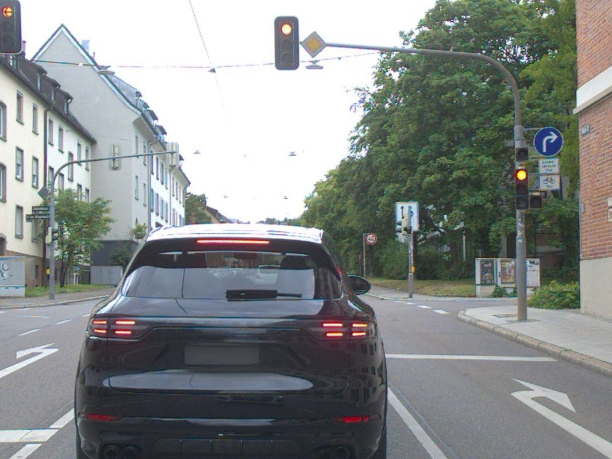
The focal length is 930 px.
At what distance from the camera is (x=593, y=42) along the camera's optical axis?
19.3 metres

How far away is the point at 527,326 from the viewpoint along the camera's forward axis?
1792 centimetres

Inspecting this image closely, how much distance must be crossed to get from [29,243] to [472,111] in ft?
80.9

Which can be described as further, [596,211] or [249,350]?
[596,211]

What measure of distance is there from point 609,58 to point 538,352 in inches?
264

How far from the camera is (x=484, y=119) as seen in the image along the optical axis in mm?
42597

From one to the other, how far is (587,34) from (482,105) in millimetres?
28069

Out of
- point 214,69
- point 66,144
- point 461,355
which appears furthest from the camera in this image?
point 66,144

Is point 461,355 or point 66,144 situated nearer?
point 461,355

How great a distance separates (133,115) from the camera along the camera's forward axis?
225ft

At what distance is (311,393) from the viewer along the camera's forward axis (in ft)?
17.3

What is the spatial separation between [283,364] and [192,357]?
0.56 m

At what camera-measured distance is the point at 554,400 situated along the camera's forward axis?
9.82 metres

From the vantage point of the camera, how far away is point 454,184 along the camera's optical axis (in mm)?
41845

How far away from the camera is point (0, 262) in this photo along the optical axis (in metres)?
38.0

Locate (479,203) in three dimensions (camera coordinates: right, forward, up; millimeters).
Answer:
(7500, 40102, 1078)

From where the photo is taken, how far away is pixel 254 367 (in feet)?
17.4

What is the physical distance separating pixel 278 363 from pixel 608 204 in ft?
48.0

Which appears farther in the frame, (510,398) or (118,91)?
(118,91)

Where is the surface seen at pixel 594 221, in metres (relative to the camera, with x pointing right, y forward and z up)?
(5.99, 19.32, 0.15)

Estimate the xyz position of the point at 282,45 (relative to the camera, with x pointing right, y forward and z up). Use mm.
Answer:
(-489, 19218, 3617)

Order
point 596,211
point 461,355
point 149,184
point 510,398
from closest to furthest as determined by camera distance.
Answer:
point 510,398 < point 461,355 < point 596,211 < point 149,184

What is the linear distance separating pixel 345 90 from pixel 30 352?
142 feet
